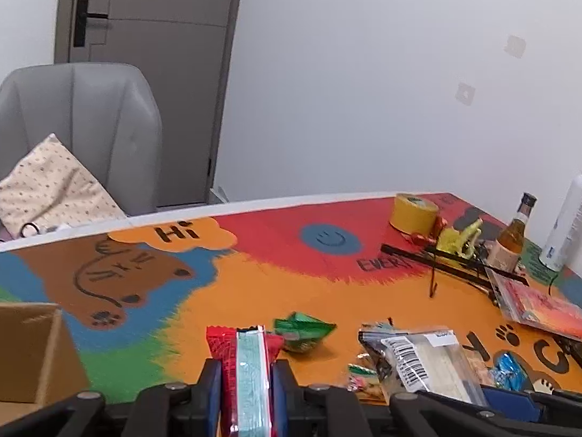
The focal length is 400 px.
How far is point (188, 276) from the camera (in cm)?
44.9
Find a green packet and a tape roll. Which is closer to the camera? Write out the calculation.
Green packet: pixel (301, 331), depth ≈ 34.5 cm
Tape roll: pixel (414, 214), depth ≈ 61.9 cm
Compare the depths: 34.5 < 61.9
Closer to the camera: green packet
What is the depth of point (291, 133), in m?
1.54
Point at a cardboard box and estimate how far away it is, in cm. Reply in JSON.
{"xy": [12, 357], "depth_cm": 23.6}
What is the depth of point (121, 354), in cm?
33.8
